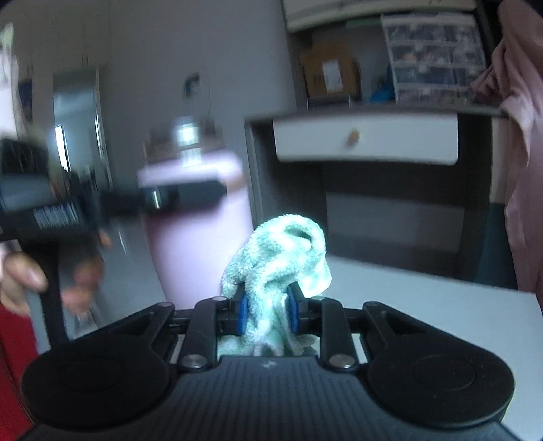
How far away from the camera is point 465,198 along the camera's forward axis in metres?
0.933

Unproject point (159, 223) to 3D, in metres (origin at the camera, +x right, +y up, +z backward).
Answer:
(-0.065, 0.003, -0.141)

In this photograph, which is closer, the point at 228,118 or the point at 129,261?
the point at 228,118

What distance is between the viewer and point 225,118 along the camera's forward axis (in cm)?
166.6

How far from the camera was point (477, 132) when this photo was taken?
1.525ft

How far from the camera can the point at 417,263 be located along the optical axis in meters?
1.192

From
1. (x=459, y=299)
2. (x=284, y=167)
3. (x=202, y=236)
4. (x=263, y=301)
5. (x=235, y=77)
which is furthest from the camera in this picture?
(x=235, y=77)

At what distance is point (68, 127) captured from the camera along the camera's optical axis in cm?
278.8

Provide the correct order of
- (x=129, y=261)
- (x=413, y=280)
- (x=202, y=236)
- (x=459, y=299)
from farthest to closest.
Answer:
(x=129, y=261) > (x=413, y=280) > (x=459, y=299) > (x=202, y=236)

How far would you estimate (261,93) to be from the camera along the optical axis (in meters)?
1.437

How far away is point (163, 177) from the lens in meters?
0.134

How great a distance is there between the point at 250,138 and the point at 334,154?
13.09 inches

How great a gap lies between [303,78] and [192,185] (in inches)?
46.31

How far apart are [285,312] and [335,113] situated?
2.199ft

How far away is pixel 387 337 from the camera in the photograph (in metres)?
0.062

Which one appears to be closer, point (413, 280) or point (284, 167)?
point (413, 280)

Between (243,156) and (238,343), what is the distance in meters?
1.688

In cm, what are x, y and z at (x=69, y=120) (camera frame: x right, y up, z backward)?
(-308.6, 164.9, -274.4)

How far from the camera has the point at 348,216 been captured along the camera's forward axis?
1.351m

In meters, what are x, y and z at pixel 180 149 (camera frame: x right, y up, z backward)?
(-0.053, 0.047, -0.141)

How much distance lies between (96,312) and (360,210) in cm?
125.9

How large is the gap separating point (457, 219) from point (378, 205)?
0.429 meters

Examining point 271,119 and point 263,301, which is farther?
point 271,119
